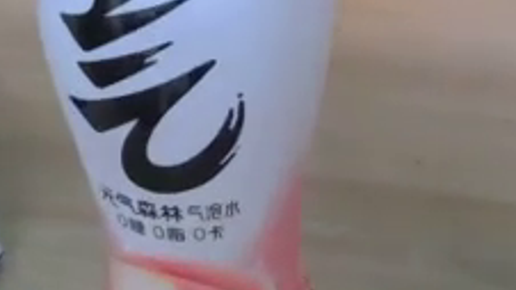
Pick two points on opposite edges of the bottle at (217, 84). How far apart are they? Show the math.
True span ≈ 5.9 cm
Edges: (55, 84), (323, 84)
Apparent span = 323 − 55 = 268 px
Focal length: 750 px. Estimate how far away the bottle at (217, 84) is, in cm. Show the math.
Distance from the camera = focal length × true span ÷ apparent span = 750 × 5.9 ÷ 268 = 16.5 cm
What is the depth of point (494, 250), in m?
0.293
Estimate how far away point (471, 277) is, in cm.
28.3
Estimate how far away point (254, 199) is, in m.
0.175
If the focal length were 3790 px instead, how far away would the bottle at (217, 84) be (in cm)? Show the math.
Distance from the camera = focal length × true span ÷ apparent span = 3790 × 5.9 ÷ 268 = 83.4 cm
